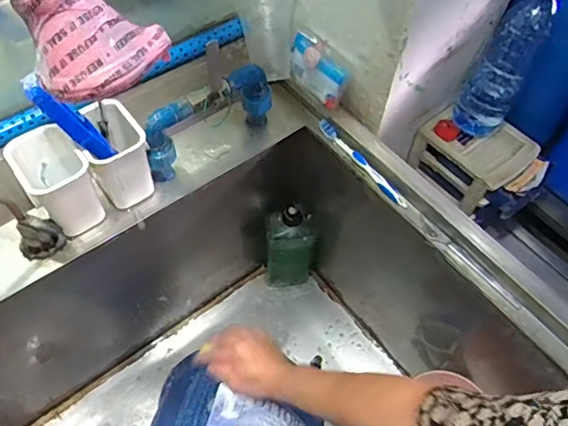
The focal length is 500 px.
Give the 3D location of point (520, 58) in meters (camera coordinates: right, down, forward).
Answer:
(0.379, -0.248, 0.796)

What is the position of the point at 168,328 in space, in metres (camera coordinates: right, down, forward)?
(-0.233, 0.233, 1.005)

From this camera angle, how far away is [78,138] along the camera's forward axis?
571 millimetres

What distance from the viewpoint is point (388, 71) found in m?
0.673

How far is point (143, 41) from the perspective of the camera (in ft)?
0.855

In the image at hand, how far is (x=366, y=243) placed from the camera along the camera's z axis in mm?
1050

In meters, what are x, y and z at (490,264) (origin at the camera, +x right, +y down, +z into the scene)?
(0.266, 0.067, 0.643)

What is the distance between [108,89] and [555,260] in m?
0.942

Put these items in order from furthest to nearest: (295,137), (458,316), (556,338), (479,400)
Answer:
(458,316), (295,137), (556,338), (479,400)

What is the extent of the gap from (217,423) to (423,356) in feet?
1.816

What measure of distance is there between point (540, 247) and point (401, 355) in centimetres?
34.5

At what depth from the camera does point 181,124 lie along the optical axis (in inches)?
25.59

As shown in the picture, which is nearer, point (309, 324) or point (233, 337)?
point (233, 337)

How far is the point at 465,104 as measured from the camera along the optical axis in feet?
2.867

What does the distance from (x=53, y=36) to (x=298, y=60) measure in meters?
0.546

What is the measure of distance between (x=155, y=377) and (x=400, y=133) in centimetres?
65.8

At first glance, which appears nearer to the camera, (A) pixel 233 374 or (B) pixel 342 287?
(A) pixel 233 374

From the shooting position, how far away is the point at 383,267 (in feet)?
3.451

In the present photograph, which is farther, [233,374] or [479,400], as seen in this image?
[233,374]

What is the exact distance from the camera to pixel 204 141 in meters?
0.751

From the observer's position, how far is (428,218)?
68.9cm

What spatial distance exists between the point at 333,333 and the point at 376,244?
8.02 inches

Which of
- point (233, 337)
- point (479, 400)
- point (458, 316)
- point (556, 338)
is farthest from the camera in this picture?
point (458, 316)
